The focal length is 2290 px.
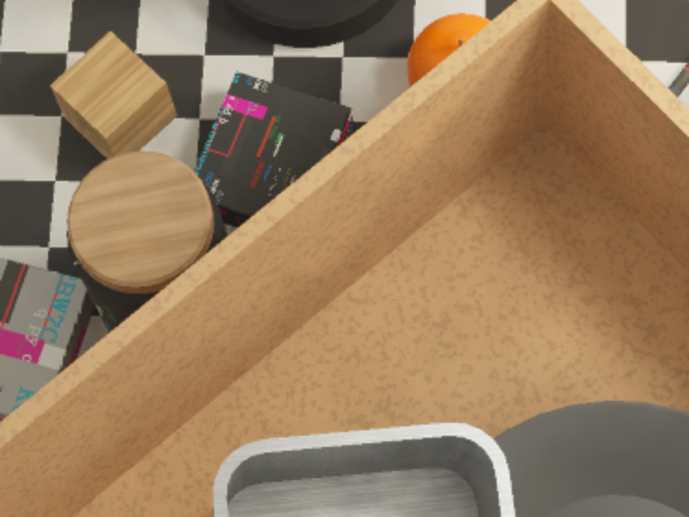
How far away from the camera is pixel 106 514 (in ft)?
4.240

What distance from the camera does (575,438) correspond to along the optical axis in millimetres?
1274

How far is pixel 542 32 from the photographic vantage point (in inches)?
48.45

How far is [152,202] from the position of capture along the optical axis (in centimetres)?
119.7

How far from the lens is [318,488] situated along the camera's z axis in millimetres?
1250
